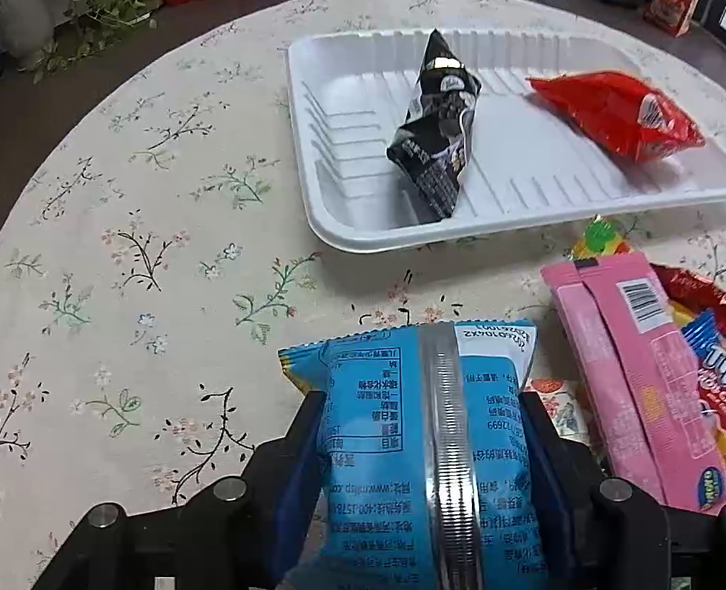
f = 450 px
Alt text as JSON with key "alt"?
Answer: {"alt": "A gripper around a blue snack packet above a floral tablecloth, with other packets and a white tray nearby"}
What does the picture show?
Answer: A black gripper holds a blue packet over a table with a floral cloth, near a white tray with a black and a red packet in it and more colourful packets on the right.
How much distance separates the camera from the pink packet at pixel <631, 367>? Report lengths in cm.
Answer: 13.9 cm
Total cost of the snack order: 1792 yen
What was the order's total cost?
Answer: 1792 yen
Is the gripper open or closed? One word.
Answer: Open
